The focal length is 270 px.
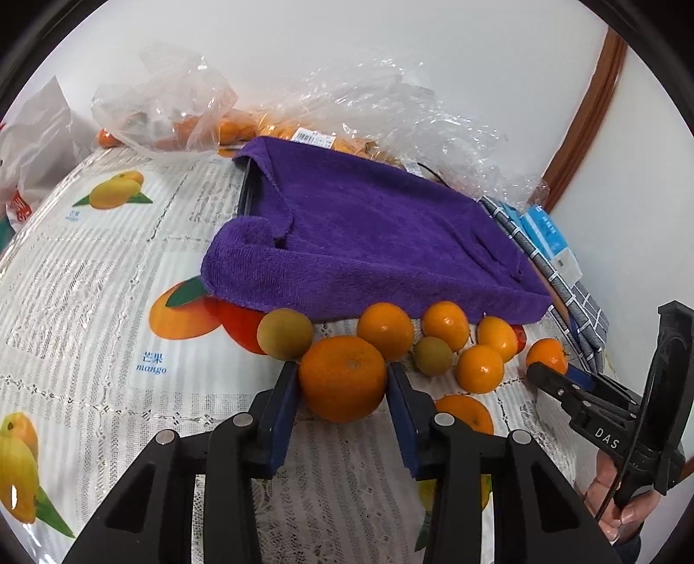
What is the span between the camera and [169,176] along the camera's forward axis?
20.2 centimetres

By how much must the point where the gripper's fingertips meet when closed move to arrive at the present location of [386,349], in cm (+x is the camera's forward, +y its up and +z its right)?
(0.8, 0.9, 2.4)

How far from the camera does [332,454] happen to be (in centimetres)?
10.9

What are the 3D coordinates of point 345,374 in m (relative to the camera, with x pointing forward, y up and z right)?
(0.102, -0.028, 0.002)

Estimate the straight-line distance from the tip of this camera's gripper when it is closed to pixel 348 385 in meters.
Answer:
0.030

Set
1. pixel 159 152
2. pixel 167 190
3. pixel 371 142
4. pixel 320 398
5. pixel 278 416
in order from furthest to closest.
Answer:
1. pixel 371 142
2. pixel 159 152
3. pixel 167 190
4. pixel 320 398
5. pixel 278 416

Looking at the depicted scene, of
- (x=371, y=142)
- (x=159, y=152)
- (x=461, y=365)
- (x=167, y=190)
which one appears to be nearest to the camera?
(x=461, y=365)

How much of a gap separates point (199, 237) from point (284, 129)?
0.808 ft

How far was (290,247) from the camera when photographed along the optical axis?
0.586 feet

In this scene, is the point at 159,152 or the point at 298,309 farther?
the point at 159,152

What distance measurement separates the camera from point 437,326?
161mm

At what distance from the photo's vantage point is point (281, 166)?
0.249 meters

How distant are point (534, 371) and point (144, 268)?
0.951 ft

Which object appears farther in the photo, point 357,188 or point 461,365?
point 357,188

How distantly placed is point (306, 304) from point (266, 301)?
21mm

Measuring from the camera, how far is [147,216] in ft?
0.530

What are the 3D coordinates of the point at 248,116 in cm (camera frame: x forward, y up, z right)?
(30.5, 27.1, -13.6)

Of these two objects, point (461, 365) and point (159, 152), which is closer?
point (461, 365)

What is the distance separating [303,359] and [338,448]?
0.153 feet

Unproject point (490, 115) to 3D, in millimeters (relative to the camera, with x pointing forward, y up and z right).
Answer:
(393, 394, 316)

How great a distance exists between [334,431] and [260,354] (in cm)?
5.3

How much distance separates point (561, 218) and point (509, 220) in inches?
16.87

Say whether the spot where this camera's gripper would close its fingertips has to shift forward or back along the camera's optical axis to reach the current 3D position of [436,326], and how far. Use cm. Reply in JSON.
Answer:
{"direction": "forward", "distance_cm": 3.0}

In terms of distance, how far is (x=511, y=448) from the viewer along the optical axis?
5.8cm

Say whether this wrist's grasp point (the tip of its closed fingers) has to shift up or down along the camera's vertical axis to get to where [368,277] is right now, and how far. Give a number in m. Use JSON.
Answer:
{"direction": "up", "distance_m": 0.048}

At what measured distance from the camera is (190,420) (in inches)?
3.74

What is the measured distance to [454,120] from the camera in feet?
1.180
